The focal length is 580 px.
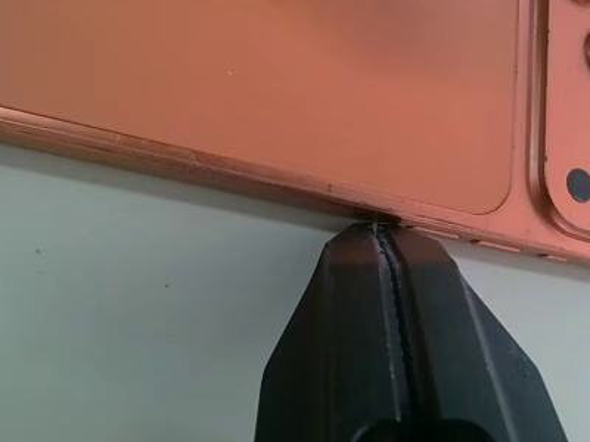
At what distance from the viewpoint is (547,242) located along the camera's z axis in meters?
0.107

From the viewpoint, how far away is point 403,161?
0.320ft

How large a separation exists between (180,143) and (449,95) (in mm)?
48

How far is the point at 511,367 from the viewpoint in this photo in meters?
0.063

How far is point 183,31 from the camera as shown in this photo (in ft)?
0.295

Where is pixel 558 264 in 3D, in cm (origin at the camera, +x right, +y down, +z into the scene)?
(5.3, 0.9, 11.4)

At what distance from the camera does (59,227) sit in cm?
8.9

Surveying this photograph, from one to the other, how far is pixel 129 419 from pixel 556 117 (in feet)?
0.304

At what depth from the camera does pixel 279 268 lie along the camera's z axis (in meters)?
0.093

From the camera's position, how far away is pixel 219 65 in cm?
9.1

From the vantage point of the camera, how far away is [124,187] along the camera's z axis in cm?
8.9

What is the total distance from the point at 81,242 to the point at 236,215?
24mm

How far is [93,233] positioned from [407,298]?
0.160ft

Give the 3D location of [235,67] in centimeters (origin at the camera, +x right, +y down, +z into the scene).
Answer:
(-0.9, -2.4, 9.1)

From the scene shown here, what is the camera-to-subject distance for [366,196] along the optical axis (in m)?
0.095

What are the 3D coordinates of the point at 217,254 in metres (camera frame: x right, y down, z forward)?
(-0.012, 0.005, 0.092)

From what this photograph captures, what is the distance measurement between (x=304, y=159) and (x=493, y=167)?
3.6cm
